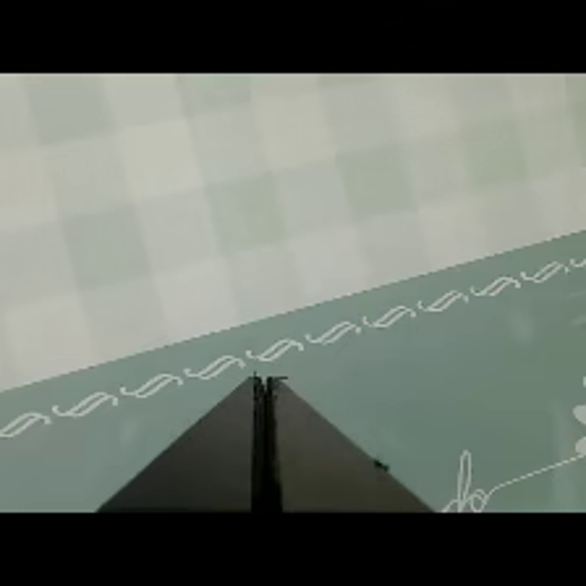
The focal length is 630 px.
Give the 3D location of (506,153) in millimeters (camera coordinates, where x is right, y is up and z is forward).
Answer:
(140, 90, 378)

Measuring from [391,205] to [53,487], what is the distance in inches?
9.33

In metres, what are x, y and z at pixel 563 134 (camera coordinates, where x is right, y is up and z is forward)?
(0.179, 0.104, 0.386)

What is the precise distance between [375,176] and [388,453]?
6.23 inches

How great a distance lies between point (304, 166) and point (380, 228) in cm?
5.6

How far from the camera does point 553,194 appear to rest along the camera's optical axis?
38.3cm

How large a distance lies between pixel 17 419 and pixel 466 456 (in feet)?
0.816

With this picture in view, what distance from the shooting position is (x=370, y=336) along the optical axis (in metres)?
0.356

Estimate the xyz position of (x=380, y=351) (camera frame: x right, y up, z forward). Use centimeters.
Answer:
(6.1, -2.8, 35.7)

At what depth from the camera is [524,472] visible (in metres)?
0.373

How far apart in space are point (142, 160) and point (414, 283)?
0.167 m

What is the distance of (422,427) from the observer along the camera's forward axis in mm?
361

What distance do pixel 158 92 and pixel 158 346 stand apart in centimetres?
13.6

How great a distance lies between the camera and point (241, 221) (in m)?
0.343

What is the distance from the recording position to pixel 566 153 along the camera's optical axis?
386 mm

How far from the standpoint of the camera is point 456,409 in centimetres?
36.6

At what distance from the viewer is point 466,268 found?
370 mm

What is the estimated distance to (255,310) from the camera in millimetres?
343
